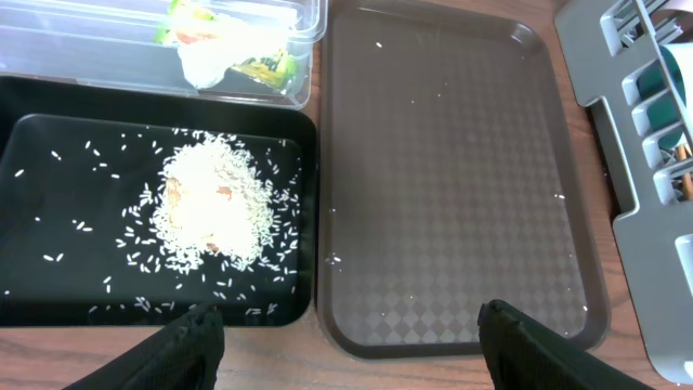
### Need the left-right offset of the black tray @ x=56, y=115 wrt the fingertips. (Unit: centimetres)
Close to 26.3 centimeters to the left.

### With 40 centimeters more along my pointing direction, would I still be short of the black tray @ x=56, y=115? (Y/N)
N

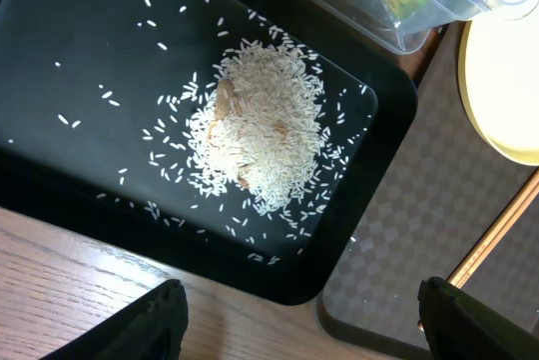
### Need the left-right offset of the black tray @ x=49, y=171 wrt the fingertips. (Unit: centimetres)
Close to 16.7 centimeters to the left.

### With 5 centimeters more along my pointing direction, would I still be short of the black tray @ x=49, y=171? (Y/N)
Y

